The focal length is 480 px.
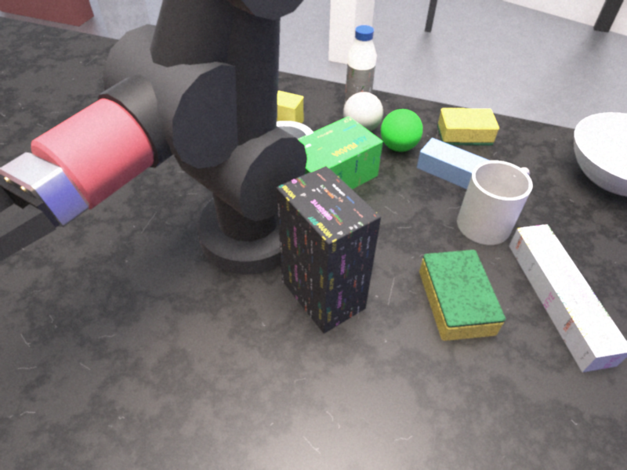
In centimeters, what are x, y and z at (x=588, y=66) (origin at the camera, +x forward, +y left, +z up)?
(283.2, -160.6, 98.3)

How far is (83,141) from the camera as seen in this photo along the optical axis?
16.02 inches

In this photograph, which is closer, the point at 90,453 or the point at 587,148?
the point at 90,453

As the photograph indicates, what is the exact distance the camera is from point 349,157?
2.252 ft

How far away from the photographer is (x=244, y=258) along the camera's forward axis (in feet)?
1.989

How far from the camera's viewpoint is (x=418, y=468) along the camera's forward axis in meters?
0.477

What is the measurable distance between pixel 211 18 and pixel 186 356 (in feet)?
1.171

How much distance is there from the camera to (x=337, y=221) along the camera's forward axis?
0.469 metres

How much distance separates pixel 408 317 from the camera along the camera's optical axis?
1.938 feet

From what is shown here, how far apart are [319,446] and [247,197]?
268 millimetres

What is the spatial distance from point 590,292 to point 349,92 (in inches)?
19.71

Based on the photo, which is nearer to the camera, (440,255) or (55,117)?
(440,255)

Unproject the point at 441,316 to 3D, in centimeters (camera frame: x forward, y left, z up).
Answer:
(56.2, -14.9, -9.4)

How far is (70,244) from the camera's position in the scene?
2.169 feet

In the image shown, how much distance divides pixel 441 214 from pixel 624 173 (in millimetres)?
318

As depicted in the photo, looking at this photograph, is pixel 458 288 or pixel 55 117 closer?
pixel 458 288

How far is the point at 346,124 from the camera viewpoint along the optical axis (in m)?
0.738
